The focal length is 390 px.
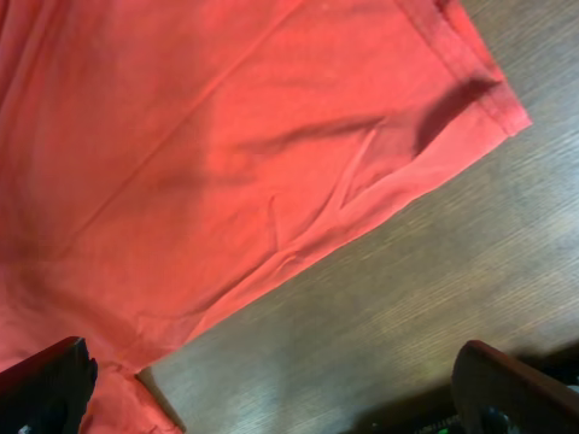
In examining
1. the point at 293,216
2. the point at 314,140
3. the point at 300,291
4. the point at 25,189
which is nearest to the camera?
the point at 314,140

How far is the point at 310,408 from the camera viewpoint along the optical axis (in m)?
0.358

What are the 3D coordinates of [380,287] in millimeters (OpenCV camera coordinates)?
(70, 54, 305)

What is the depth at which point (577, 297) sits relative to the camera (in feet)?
0.893

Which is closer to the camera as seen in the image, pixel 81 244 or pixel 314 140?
pixel 314 140

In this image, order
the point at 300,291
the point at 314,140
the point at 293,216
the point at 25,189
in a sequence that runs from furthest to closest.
the point at 25,189, the point at 300,291, the point at 293,216, the point at 314,140

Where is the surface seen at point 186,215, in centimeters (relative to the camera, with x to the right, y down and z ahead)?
(-8.5, -0.1, 32.1)

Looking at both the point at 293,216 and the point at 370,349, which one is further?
the point at 370,349

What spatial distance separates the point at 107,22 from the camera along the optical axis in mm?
284

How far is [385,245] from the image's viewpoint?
29.3 centimetres

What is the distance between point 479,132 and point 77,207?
32.8cm

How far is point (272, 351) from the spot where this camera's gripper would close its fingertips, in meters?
0.268

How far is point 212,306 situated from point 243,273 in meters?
0.047

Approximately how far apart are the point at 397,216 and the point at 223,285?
15.4 cm

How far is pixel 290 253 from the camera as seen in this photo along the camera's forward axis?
1.016ft

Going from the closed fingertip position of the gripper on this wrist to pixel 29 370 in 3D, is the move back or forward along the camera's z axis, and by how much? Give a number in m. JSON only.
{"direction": "back", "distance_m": 0.024}

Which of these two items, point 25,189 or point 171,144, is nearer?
point 171,144

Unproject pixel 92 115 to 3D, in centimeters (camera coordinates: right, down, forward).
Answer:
(-16.2, -8.4, 31.3)

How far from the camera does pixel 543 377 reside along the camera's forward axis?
0.245 feet

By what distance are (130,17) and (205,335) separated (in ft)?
0.893

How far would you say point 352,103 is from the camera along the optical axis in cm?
26.3

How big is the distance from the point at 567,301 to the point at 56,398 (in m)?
0.310

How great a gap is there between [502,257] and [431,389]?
0.414ft

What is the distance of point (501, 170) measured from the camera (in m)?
0.259

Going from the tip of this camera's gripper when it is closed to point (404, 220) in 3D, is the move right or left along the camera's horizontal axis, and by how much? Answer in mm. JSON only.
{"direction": "right", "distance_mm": 86}

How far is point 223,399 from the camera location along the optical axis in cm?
38.2

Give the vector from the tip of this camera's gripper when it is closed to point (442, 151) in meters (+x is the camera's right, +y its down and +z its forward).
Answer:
(0.102, -0.077, 0.160)
